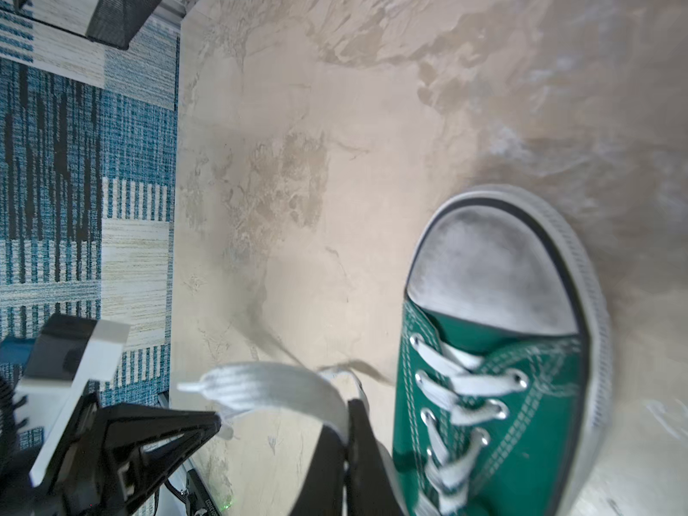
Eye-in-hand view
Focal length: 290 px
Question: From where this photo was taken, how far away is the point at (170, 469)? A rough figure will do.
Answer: Estimated at 0.24 m.

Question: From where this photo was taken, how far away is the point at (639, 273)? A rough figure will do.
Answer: Estimated at 0.12 m.

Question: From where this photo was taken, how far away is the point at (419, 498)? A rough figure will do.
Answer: Estimated at 0.13 m.

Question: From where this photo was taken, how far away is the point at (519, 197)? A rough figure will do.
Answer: Estimated at 0.12 m.

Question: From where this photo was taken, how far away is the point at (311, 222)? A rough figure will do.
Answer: Estimated at 0.27 m.

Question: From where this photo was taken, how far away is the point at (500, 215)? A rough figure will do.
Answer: Estimated at 0.12 m.

